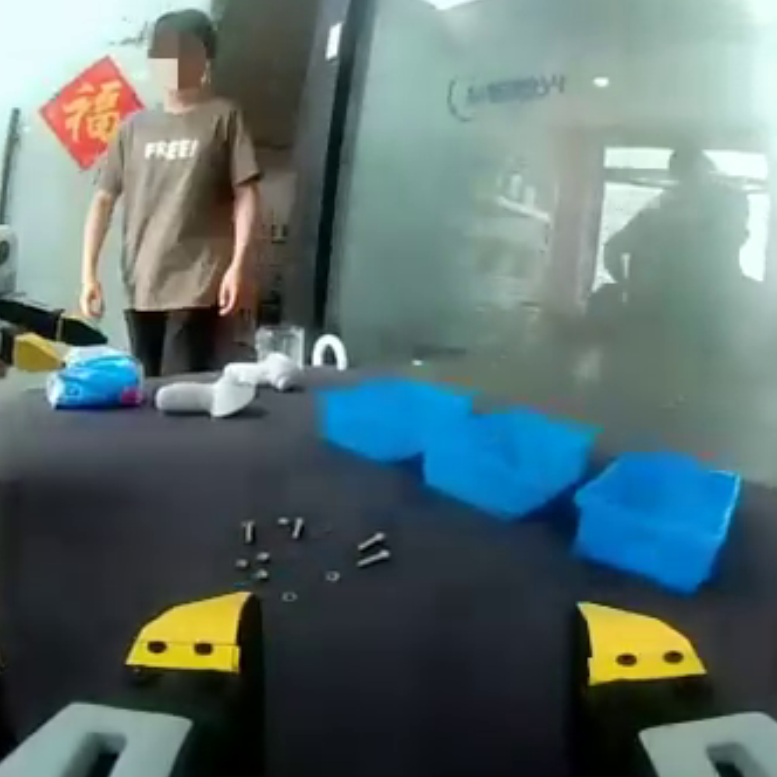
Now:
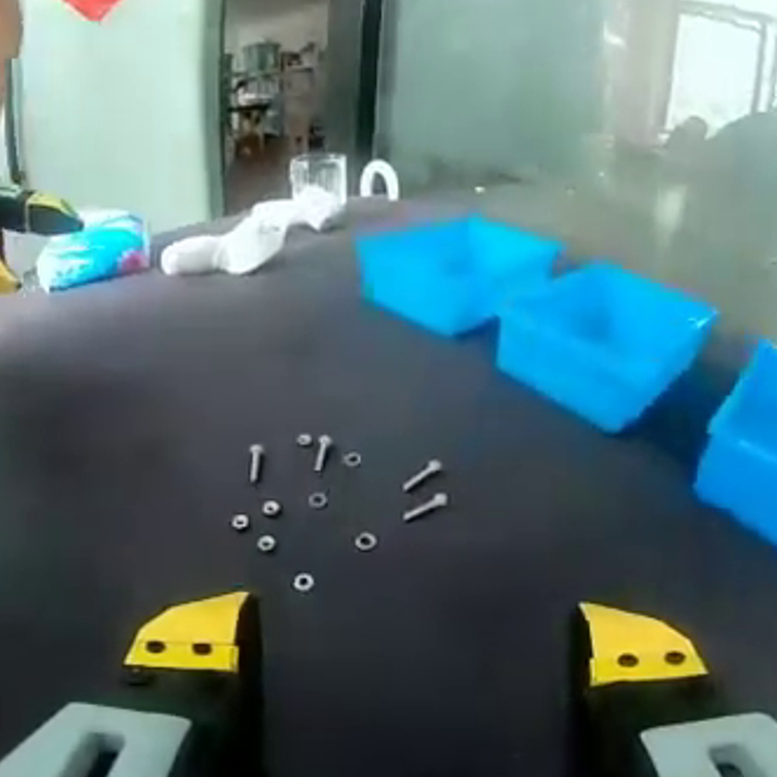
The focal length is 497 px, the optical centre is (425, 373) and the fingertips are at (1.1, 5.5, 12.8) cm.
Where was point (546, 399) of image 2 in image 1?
[462, 501]
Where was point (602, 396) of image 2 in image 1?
[505, 494]
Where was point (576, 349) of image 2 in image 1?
[484, 463]
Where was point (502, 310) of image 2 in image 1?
[425, 442]
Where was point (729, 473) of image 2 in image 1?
[602, 531]
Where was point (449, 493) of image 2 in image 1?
[391, 551]
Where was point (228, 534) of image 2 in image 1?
[231, 571]
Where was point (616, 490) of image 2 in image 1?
[520, 556]
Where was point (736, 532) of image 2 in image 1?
[616, 575]
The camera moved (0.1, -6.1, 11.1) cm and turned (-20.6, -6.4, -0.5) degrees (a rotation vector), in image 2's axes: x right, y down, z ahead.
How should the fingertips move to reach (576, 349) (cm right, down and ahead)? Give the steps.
In image 1: (484, 463)
Lens distortion: small
Corrected for the turn = (484, 463) rotated by (20.6, 6.4, 0.5) degrees = (542, 283)
Disparity in y = 283 - 349 = -66 px
Pixels from centre = 283 - 373 = -90 px
Depth = (focal length × move down - pixels from centre × move ahead) / disparity = (497 × (-6.1) - (-90) × 11.1) / (-66) = (-3031.7 - (-999)) / (-66) = -2032.7 / (-66) = 30.8 cm
Right of the camera ≈ 9.7 cm
Down from the camera ≈ -1.5 cm
Offset = (right, down, depth) - fingertips = (9.7, -1.5, 30.8) - (1.1, 5.5, 12.8) = (8.6, -7.0, 18.0) cm
If I closed now, would that point be between the fingertips? no
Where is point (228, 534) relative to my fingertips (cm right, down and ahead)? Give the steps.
In image 1: (231, 571)
Lens distortion: too large to triangulate
Estimated depth ≈ 22.1 cm
Right of the camera ≈ -9.7 cm
Down from the camera ≈ 7.9 cm
Offset = (right, down, depth) - fingertips = (-9.7, 7.9, 22.1) - (1.1, 5.5, 12.8) = (-10.8, 2.4, 9.3) cm
If I closed now, would that point be between the fingertips? no
